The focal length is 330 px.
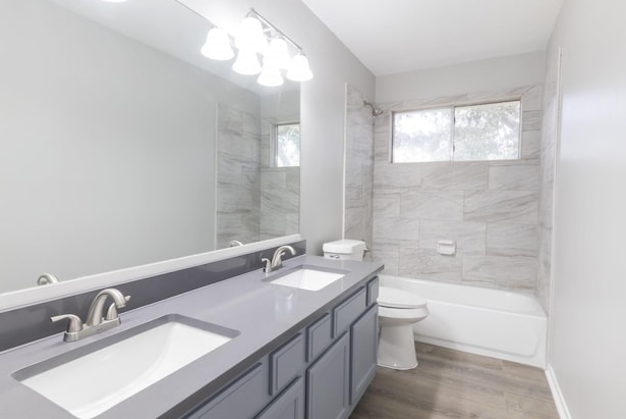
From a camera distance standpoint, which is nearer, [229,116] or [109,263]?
[109,263]

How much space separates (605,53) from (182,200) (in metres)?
1.92

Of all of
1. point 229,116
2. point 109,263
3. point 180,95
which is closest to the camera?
point 109,263

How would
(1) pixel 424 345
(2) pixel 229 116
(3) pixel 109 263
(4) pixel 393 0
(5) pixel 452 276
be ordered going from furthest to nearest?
(5) pixel 452 276, (1) pixel 424 345, (4) pixel 393 0, (2) pixel 229 116, (3) pixel 109 263

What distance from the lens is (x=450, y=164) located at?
134 inches

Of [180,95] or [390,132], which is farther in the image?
[390,132]

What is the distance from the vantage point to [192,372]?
0.81 metres

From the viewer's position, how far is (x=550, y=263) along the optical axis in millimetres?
2397

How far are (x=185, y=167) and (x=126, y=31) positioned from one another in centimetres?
56

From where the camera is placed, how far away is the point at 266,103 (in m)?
2.07

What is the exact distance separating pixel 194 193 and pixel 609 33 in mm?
1888

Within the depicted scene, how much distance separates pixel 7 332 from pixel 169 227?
2.08 ft

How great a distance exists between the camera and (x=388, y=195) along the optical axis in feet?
12.1

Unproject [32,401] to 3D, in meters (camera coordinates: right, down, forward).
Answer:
(-0.58, 0.40, 0.68)

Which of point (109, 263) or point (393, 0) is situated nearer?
point (109, 263)

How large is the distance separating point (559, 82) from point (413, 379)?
226 centimetres

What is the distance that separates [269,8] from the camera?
203 cm

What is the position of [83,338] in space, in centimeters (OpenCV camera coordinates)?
(-68, 38, 98)

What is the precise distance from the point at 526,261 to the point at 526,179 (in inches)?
29.7

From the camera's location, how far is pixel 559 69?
7.53 ft

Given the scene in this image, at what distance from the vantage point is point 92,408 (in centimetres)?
87

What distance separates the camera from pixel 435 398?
83.3 inches

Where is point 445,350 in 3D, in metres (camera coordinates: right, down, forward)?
(1.11, 1.18, 2.80)
